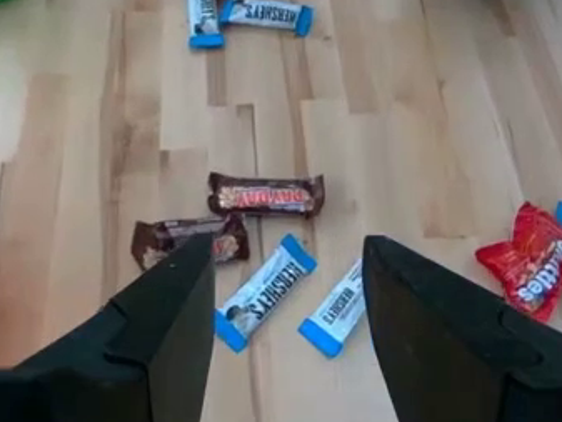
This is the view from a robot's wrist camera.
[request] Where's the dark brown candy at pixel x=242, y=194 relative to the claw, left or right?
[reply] left
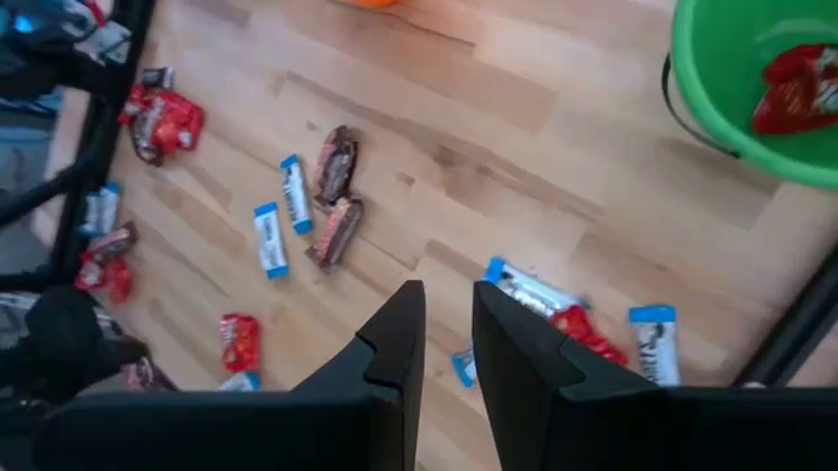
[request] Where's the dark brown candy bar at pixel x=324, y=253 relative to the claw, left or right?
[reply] left
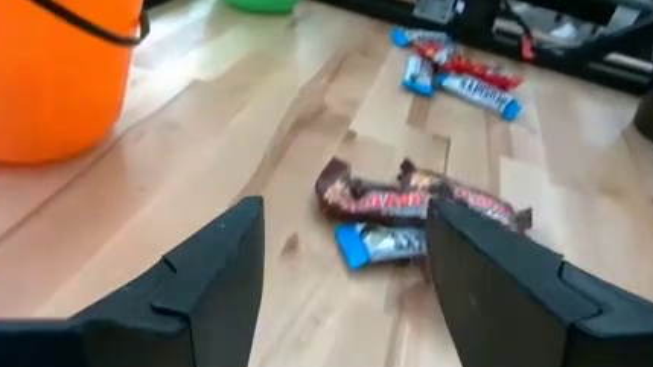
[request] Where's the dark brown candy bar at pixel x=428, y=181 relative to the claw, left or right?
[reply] right
